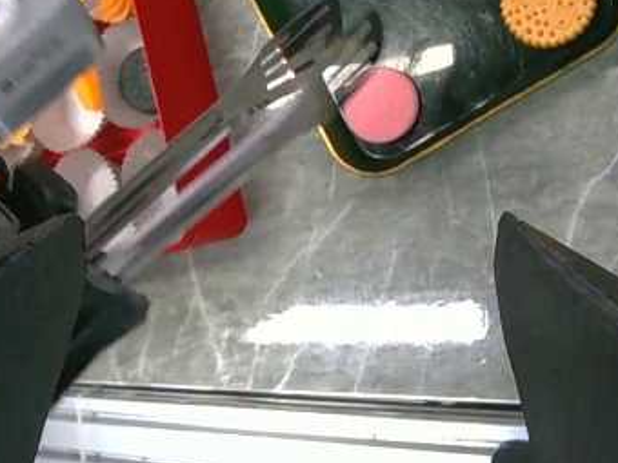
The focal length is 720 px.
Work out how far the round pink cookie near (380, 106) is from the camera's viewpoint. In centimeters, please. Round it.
41 cm
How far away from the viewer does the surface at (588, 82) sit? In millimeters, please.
371 mm
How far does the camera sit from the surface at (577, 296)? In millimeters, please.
104 mm
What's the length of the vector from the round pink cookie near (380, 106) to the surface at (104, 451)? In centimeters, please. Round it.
33 cm
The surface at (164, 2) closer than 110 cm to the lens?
yes
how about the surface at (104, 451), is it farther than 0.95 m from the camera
no
